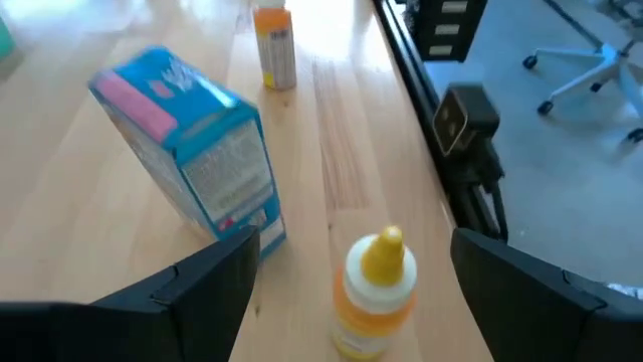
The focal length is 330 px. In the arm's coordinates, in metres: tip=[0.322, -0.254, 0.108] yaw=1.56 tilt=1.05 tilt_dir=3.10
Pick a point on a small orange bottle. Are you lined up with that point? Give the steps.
Small orange bottle: pixel (374, 296)
Spot straight below the gripper: (349, 264)
Error right in the image ~ 0.008 m
Error up in the image ~ -0.012 m
Image right, in the arm's axes = (cos(yaw), sin(yaw)) = (cos(1.56), sin(1.56)) = (0.011, 1.000)
Image up, in the arm's axes = (-sin(yaw), cos(yaw)) = (-1.000, 0.011)
Move = error right * image right + error up * image up = 0.008 * (0.011, 1.000) + (-0.012) * (-1.000, 0.011) = (0.012, 0.008) m
Target = tip + move = (0.322, -0.254) + (0.012, 0.008) = (0.334, -0.246) m
Distance to move = sqrt(0.012**2 + 0.008**2) = 0.014 m
Lined up (within 0.02 m)? 0.014 < 0.02, so yes
